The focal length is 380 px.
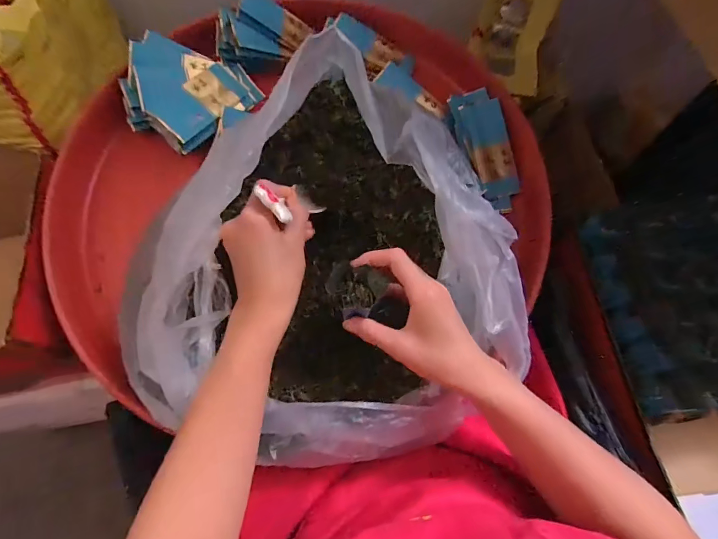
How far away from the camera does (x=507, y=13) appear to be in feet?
2.316

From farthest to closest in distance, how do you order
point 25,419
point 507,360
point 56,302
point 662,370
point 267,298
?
point 25,419
point 662,370
point 56,302
point 507,360
point 267,298

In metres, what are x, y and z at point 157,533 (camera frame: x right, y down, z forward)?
(-0.129, 0.168, 0.245)

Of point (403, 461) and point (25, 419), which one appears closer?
point (403, 461)

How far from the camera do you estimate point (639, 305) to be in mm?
487

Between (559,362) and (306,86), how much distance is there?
414 millimetres

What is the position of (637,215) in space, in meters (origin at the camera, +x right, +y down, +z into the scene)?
(0.455, -0.088, 0.624)

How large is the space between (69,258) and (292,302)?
12.53 inches

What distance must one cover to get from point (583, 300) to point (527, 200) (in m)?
0.140

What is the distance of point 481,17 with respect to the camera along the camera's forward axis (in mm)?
728

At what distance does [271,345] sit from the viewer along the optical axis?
1.060 feet

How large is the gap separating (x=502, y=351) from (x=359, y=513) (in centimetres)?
20.2

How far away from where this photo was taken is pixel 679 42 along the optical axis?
0.520m

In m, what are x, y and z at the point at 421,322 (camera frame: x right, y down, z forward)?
(0.051, 0.043, 0.310)

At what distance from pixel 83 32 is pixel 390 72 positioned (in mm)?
445

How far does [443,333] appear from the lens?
308 mm

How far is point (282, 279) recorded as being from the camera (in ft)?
1.075

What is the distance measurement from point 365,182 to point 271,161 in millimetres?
106

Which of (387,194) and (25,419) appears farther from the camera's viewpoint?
(25,419)

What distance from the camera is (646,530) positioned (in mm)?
289

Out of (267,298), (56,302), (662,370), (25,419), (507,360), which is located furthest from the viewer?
(25,419)

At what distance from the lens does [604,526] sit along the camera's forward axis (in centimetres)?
28.4

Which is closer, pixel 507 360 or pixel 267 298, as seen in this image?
pixel 267 298
